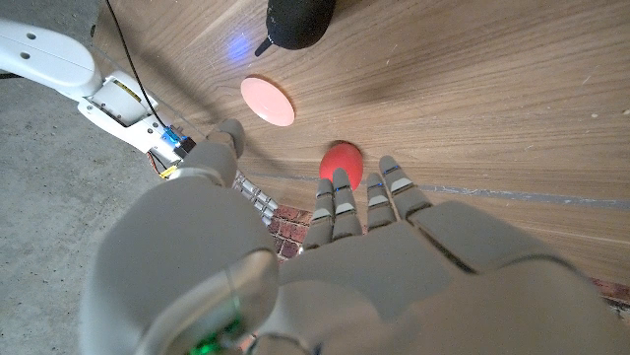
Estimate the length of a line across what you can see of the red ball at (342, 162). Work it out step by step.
True span ≈ 6.9 cm
Edges: (324, 156), (362, 170)
Span in the image = √((362 - 324)² + (170 - 156)²) = 40 px
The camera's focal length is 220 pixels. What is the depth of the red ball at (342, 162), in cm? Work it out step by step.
Depth = focal length · true span / span in the image = 220 · 6.9 / 40 = 38.0 cm
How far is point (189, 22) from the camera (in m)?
0.305
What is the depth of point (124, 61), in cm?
48.9
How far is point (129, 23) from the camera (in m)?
0.365
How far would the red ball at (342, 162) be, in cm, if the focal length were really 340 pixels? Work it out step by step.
Depth = focal length · true span / span in the image = 340 · 6.9 / 40 = 58.6 cm
